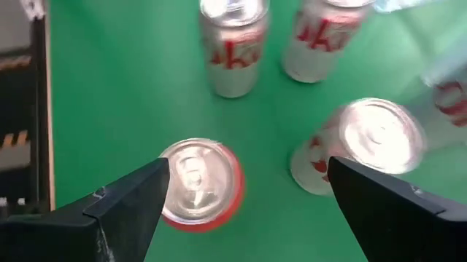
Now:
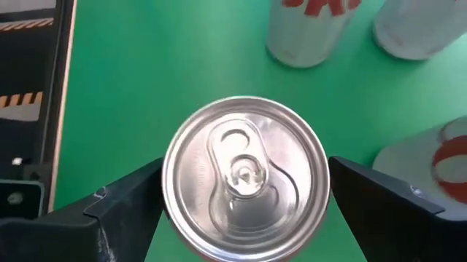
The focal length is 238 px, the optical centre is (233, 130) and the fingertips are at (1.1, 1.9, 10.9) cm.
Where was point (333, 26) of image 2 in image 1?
[247, 72]
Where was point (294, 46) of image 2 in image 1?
[225, 86]
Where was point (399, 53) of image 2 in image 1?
[301, 79]
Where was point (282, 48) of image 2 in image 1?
[218, 87]
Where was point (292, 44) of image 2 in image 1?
[223, 85]
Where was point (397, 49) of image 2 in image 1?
[298, 77]
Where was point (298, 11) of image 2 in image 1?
[220, 66]
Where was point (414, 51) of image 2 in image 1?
[309, 78]
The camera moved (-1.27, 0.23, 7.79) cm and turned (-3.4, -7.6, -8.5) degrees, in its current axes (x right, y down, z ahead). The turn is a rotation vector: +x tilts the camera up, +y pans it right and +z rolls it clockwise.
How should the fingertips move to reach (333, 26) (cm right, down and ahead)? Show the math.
Match in image 1: (247, 72)
Lens distortion: small
With the camera's turn undone = (247, 72) rotated by (3.4, 7.6, 8.5) degrees = (289, 61)
Disparity in x = 289 - 333 = -44 px
Pixels from centre = 289 - 233 = 56 px
Depth = (focal length * move right - pixels from centre * move ahead) / disparity = (238 * (-1.27) - 56 * 7.79) / (-44) = (-302.26 - 436.24) / (-44) = -738.5 / (-44) = 16.8 cm
Right of the camera: about 7.2 cm
Down from the camera: about -7.4 cm
From the fingertips = (right, down, depth) - fingertips = (7.2, -7.4, 16.8) - (1.1, 1.9, 10.9) = (6.1, -9.3, 5.9) cm
Would closing now pinch that exact spot? no
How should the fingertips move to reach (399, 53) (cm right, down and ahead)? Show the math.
Match in image 1: (301, 79)
Lens distortion: small
With the camera's turn undone = (301, 79) rotated by (3.4, 7.6, 8.5) degrees = (346, 75)
Disparity in x = 346 - 399 = -53 px
Pixels from centre = 346 - 233 = 113 px
Depth = (focal length * move right - pixels from centre * move ahead) / disparity = (238 * (-1.27) - 113 * 7.79) / (-53) = (-302.26 - 880.27) / (-53) = -1182.53 / (-53) = 22.3 cm
Right of the camera: about 15.8 cm
Down from the camera: about -7.3 cm
From the fingertips = (right, down, depth) - fingertips = (15.8, -7.3, 22.3) - (1.1, 1.9, 10.9) = (14.7, -9.2, 11.4) cm
Would closing now pinch that exact spot? no
